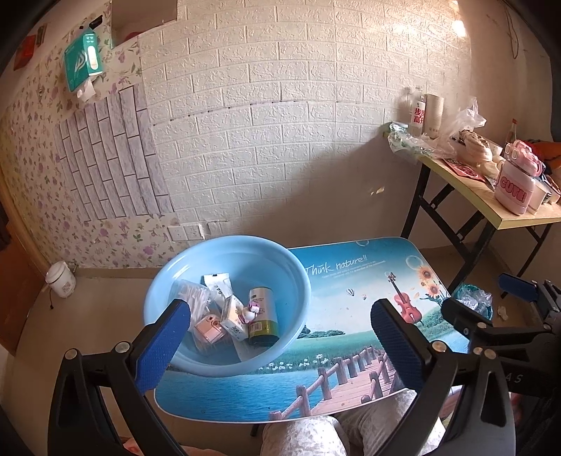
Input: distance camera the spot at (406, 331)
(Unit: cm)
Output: 7.4 cm.
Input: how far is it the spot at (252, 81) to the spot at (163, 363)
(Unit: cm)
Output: 77.1 cm.
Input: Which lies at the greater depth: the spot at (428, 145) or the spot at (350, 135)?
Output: The spot at (350, 135).
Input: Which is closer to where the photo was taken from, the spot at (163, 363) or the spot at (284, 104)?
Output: The spot at (163, 363).
